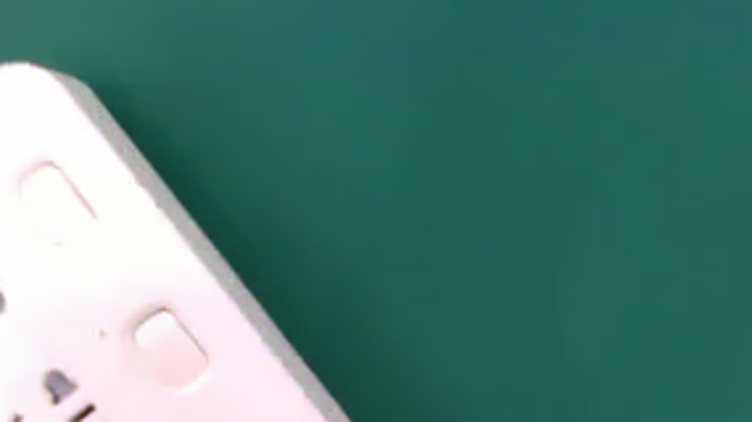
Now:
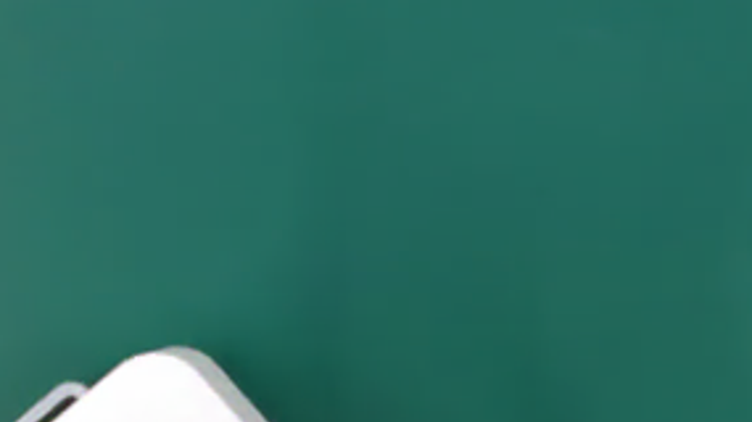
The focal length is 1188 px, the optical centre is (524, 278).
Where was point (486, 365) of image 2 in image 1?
[355, 117]
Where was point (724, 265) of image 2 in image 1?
[591, 32]
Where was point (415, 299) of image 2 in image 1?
[289, 50]
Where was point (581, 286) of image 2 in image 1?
[451, 45]
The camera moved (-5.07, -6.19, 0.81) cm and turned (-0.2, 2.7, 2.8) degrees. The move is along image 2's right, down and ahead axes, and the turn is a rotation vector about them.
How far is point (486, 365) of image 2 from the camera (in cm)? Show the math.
In image 1: (355, 117)
Lens distortion: small
Without the rotation = (355, 117) rotated by (0.2, -2.7, -2.8) degrees = (290, 121)
Parallax in y = 121 - 365 = -244 px
Pixels from centre = 121 - 278 = -157 px
Depth = (focal length × move down - pixels from centre × move ahead) / parallax = (1188 × (-6.19) - (-157) × 0.81) / (-244) = (-7353.72 - (-127.17)) / (-244) = -7226.55 / (-244) = 29.6 cm
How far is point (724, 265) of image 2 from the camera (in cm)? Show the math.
In image 1: (591, 32)
Lens distortion: small
Without the rotation = (591, 32) rotated by (0.2, -2.7, -2.8) degrees = (523, 26)
Parallax in y = 26 - 265 = -239 px
Pixels from centre = 26 - 278 = -252 px
Depth = (focal length × move down - pixels from centre × move ahead) / parallax = (1188 × (-6.19) - (-252) × 0.81) / (-239) = (-7353.72 - (-204.12)) / (-239) = -7149.6 / (-239) = 29.9 cm
